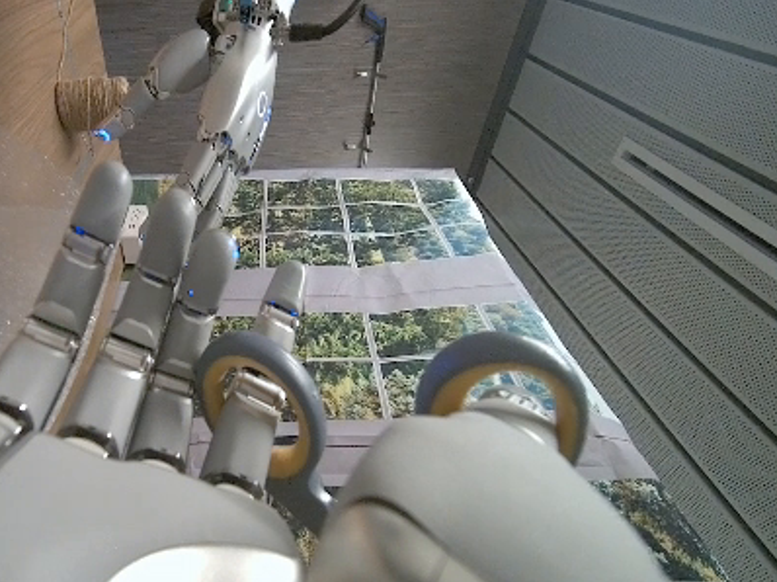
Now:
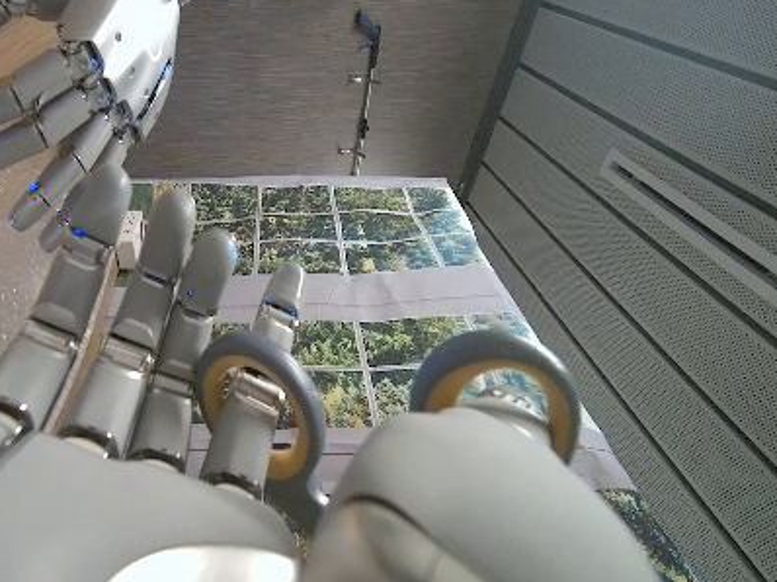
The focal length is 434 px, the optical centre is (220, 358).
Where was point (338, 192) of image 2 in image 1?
[345, 184]
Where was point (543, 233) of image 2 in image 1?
[554, 225]
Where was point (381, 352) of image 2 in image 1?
[391, 343]
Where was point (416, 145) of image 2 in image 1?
[424, 138]
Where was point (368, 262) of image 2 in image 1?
[375, 254]
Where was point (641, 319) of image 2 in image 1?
[656, 310]
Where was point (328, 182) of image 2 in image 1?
[335, 175]
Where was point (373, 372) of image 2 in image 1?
[384, 363]
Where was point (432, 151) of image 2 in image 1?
[441, 144]
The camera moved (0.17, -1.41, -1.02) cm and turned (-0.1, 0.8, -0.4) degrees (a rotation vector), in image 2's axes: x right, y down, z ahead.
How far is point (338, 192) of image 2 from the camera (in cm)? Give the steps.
Match in image 1: (345, 184)
Lens distortion: small, but non-square pixels can throw off triangulation
Estimated depth ~ 119.7 cm
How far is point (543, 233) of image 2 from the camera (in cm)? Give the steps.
Match in image 1: (554, 225)
Lens distortion: small, but non-square pixels can throw off triangulation
Estimated depth ~ 169.5 cm
